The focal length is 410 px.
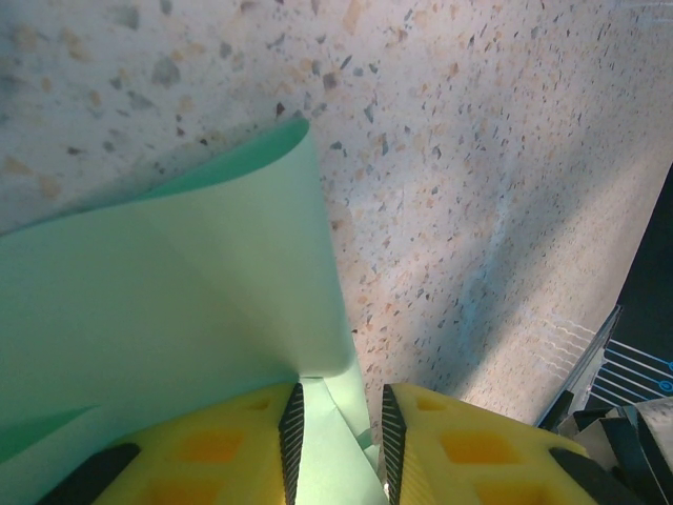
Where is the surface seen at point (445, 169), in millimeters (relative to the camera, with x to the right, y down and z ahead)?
(29, -22, 109)

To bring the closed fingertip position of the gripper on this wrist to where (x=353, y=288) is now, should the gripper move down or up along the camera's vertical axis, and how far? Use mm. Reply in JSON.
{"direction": "up", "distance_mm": 25}

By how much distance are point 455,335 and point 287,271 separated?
100mm

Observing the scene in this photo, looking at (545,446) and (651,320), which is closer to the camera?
(545,446)

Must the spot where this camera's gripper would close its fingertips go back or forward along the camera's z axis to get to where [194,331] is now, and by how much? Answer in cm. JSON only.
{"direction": "back", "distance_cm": 2.5}

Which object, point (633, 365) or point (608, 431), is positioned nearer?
point (608, 431)

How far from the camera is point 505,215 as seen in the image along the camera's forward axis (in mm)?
151

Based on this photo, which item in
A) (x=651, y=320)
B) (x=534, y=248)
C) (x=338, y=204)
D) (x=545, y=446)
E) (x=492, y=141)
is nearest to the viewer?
(x=545, y=446)

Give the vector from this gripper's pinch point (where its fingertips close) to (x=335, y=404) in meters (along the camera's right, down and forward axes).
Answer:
(-0.001, 0.006, 0.015)

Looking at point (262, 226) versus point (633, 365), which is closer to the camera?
point (262, 226)

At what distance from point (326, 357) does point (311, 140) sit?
52 millimetres

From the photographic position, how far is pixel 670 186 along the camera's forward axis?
52.1 cm

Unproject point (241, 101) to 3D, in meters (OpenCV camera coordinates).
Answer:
(-0.014, -0.022, 0.061)

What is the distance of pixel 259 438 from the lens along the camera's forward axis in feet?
0.21

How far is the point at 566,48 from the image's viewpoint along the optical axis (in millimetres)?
140

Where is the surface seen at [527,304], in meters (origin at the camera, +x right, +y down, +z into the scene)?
(0.103, 0.028, 0.219)

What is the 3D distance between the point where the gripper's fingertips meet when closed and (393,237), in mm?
41

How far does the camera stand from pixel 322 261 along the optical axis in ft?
0.28

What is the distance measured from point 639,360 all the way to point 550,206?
57.8 centimetres

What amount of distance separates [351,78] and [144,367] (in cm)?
6.1

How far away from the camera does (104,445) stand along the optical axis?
0.06 meters

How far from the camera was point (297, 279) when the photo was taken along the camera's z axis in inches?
3.23

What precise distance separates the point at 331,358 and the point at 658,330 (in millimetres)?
670

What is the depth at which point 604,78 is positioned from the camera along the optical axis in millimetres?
181

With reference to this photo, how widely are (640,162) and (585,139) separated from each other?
0.18 meters

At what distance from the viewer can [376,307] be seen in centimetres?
10.9

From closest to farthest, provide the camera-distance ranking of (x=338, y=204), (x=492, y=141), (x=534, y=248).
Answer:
(x=338, y=204), (x=492, y=141), (x=534, y=248)
